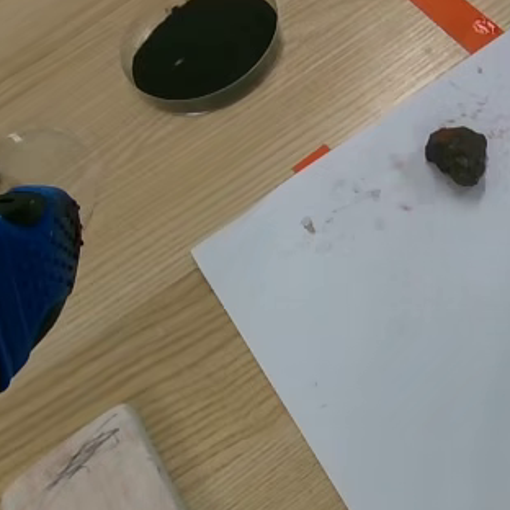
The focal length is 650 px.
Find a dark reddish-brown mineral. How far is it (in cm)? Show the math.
Pixel: (456, 151)
Edge pixels: (425, 156), (486, 156)
Span in pixels = 486 - 425 = 61 px
Real span ≈ 2.6 cm
Distance = focal length · real span / span in pixels = 650 · 2.6 / 61 = 27.7 cm
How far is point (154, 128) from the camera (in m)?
0.335
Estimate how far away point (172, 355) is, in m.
0.277
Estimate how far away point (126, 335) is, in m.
0.286
